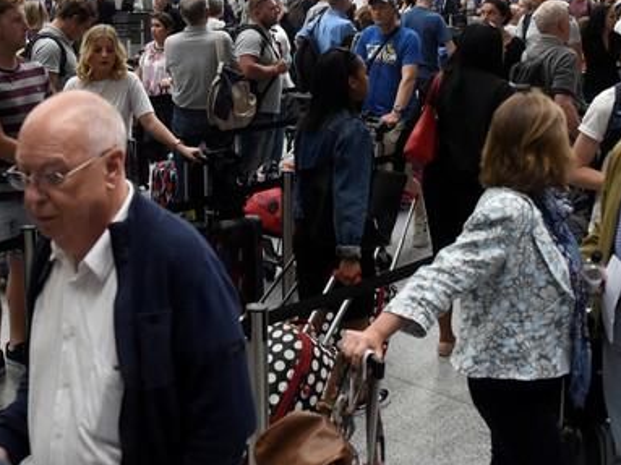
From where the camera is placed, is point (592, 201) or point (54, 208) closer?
point (54, 208)

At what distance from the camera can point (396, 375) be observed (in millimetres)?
4757

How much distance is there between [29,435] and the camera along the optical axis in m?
2.08

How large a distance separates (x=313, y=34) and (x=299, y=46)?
260 mm

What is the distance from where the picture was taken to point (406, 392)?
455 centimetres

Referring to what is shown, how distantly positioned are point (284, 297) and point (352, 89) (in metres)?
1.54

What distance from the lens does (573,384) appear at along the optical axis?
2.65 meters

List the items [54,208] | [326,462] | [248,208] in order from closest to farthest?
[54,208] → [326,462] → [248,208]

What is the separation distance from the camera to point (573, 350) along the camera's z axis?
2623 mm

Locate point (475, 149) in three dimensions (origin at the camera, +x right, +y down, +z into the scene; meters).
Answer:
(0.80, -0.40, 4.50)

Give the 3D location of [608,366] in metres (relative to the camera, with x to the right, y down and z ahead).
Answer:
(0.88, 0.40, 2.76)

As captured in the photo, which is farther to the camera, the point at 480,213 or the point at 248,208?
the point at 248,208

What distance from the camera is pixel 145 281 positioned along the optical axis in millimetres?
1832

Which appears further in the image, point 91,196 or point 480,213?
point 480,213

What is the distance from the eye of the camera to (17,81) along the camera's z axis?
172 inches

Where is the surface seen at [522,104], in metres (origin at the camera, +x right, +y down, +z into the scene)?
(0.59, -0.36, 2.58)

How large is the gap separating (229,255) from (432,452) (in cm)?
131

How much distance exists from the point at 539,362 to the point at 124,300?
4.07ft

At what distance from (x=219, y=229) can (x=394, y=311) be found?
81.0 inches

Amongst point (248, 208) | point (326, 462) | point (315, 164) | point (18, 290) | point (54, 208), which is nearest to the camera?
point (54, 208)

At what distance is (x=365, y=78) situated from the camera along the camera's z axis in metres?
4.02

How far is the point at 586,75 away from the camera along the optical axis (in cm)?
691

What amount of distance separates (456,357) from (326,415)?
1.30ft
